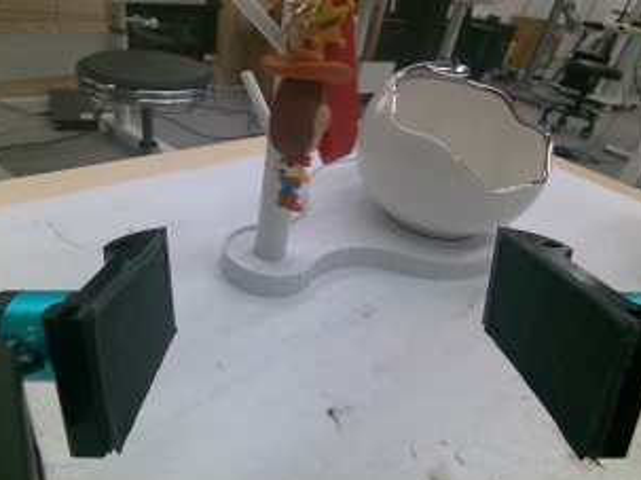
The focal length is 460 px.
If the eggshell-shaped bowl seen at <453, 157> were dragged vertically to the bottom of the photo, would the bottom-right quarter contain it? yes
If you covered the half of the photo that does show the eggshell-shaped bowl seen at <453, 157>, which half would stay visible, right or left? left
